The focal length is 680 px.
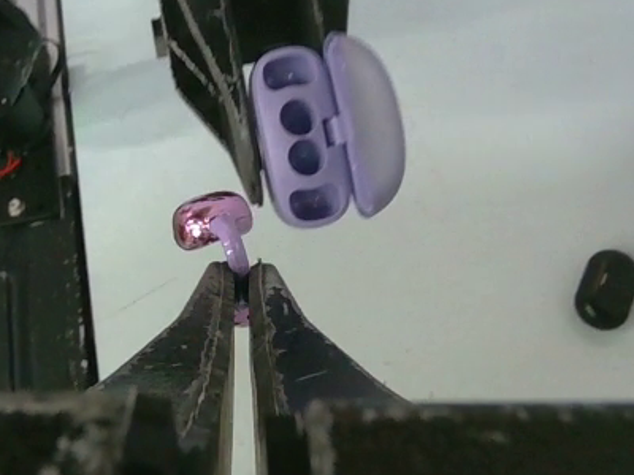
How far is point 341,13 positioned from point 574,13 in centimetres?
52.0

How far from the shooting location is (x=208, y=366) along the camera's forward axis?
0.088 m

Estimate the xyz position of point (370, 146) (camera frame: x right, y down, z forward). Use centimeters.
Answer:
(1.6, -2.9, 22.0)

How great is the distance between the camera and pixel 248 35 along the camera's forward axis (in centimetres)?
28.0

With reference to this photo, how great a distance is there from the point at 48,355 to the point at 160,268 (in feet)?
0.367

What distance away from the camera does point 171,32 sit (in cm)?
26.6

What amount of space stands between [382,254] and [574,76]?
259mm

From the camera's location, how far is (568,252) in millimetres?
575

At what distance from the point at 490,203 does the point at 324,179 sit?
0.388 m

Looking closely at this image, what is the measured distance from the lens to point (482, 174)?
604 millimetres

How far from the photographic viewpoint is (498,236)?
1.902 ft

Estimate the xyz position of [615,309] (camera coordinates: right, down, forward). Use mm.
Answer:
(219, 52, 533)

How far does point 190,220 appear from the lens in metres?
0.145

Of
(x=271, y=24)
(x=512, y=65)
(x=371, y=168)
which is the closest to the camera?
(x=371, y=168)

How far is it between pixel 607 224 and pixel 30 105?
0.497 m

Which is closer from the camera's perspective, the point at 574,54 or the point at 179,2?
the point at 179,2

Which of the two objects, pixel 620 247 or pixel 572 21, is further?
pixel 572 21

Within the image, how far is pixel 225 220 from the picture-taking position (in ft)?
0.475

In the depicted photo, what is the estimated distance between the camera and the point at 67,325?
533 mm

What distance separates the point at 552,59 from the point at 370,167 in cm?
50.7

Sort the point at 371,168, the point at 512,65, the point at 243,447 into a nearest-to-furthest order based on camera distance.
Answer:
1. the point at 243,447
2. the point at 371,168
3. the point at 512,65

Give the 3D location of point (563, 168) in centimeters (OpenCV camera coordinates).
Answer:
(21.0, -6.0, 60.9)

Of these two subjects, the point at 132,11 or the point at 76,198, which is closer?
the point at 76,198
